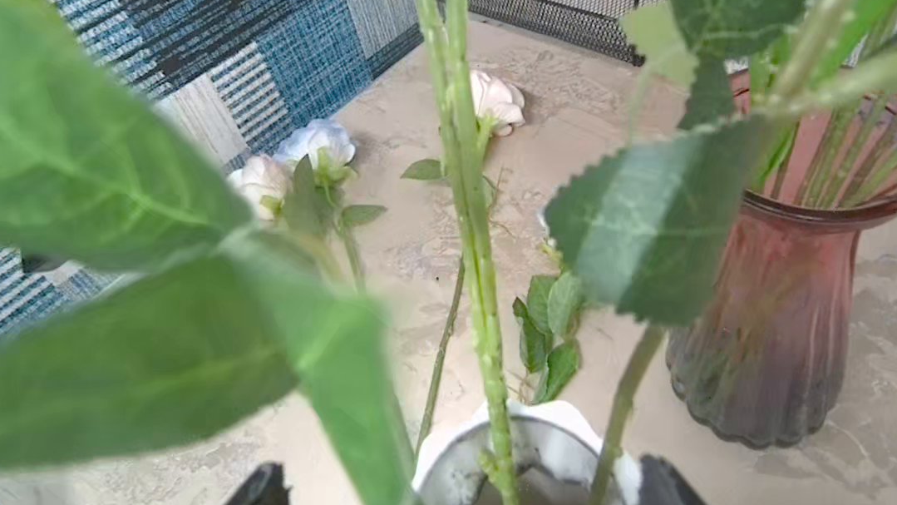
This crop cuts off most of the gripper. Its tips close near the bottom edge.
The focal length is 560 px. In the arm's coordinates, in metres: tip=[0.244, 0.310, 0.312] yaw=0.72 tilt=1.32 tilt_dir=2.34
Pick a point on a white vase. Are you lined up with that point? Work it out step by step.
White vase: pixel (552, 434)
Where the gripper would land if lowered straight down: below the picture
Offset right in the picture ≈ 0.016 m
Offset up in the picture ≈ 0.039 m
Picture right, in the arm's axes = (cos(yaw), sin(yaw)) = (cos(0.72), sin(0.72)) = (0.752, 0.659)
Picture up, in the arm's axes = (-sin(yaw), cos(yaw)) = (-0.659, 0.752)
Move = offset right · picture right + offset up · picture up = 0.016 · (0.752, 0.659) + 0.039 · (-0.659, 0.752) = (-0.014, 0.040) m
Goal = tip + move = (0.244, 0.310) + (-0.014, 0.040) = (0.230, 0.350) m
Length of the move = √((-0.014)² + 0.040²) = 0.042 m
Lined up (within 0.02 m)? 0.042 ≥ 0.02, so no
